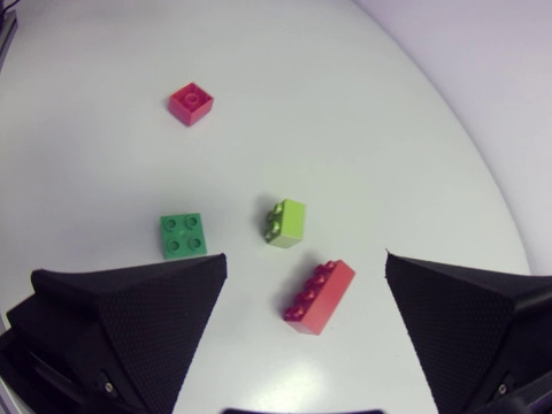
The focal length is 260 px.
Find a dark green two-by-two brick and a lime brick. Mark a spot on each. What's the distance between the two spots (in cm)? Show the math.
Dark green two-by-two brick: at (183, 236), depth: about 16.6 cm
Lime brick: at (282, 235), depth: about 19.5 cm
Difference across the image: about 6.7 cm
Depth difference = 19.5 - 16.6 = 2.9 cm
Distance = sqrt(difference across the image^2 + depth difference^2) = sqrt(6.7^2 + 2.9^2) = 7.3 cm
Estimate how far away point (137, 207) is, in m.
0.175
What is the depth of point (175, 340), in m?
0.065
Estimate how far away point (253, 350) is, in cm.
17.4
